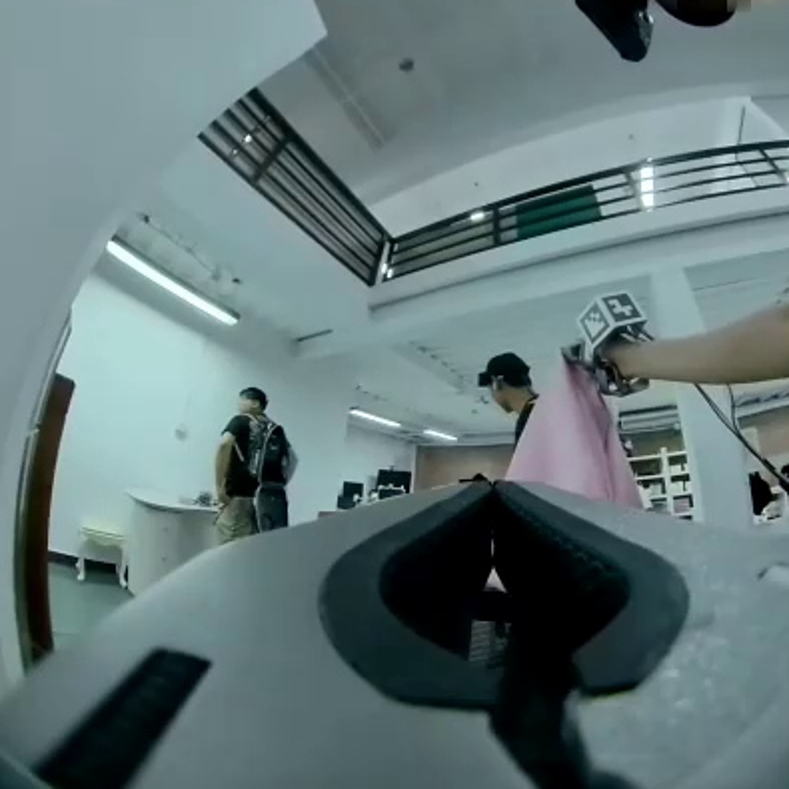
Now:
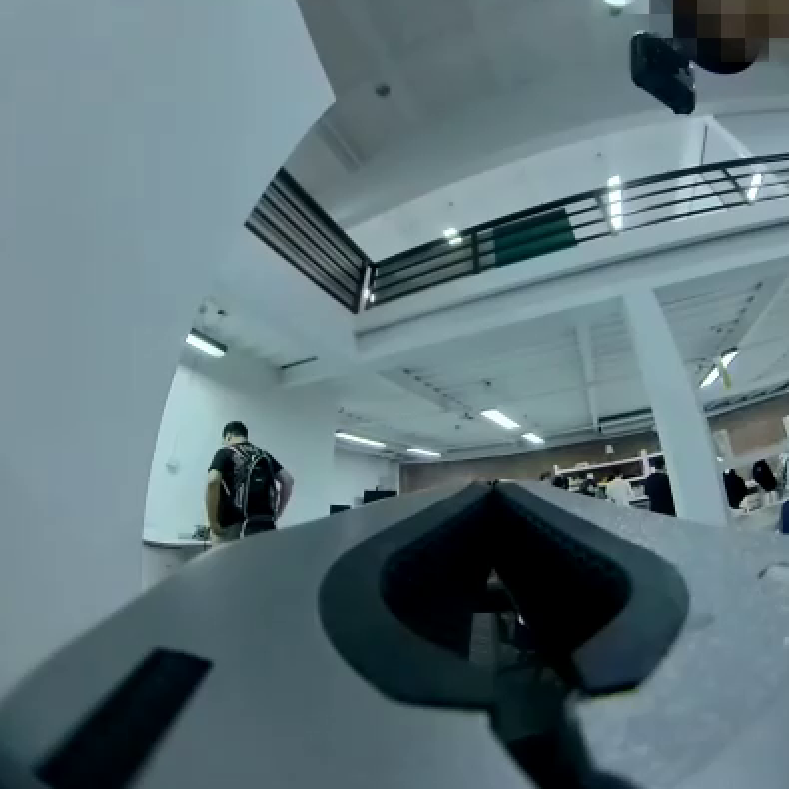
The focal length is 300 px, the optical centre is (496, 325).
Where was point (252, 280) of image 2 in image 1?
[266, 248]
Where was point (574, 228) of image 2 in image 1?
[600, 205]
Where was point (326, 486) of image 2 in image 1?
[339, 462]
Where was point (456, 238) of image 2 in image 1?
[477, 214]
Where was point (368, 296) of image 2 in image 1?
[386, 271]
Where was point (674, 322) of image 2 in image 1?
[704, 310]
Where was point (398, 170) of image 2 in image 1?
[422, 147]
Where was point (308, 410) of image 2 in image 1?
[323, 385]
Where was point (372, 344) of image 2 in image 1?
[387, 318]
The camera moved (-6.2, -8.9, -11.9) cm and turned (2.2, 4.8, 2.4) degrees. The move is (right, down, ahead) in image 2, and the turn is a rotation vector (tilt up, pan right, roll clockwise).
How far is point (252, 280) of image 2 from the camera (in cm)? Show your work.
In image 1: (266, 248)
Lens distortion: too large to triangulate
Estimated depth ≈ 181.6 cm
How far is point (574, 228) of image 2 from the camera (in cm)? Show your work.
In image 1: (600, 205)
Lens distortion: too large to triangulate
Estimated depth ≈ 275.2 cm
